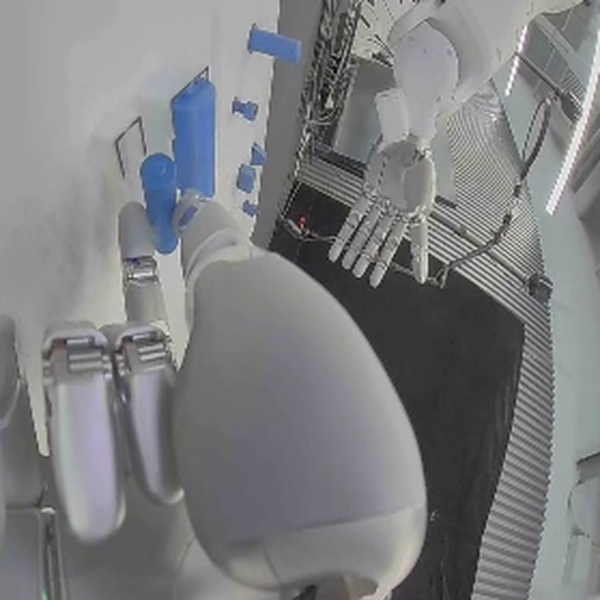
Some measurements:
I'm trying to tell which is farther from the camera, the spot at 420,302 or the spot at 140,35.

The spot at 420,302

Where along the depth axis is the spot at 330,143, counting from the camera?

34.2 in

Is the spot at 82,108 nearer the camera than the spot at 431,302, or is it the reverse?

The spot at 82,108

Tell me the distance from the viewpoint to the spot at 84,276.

4.5 in

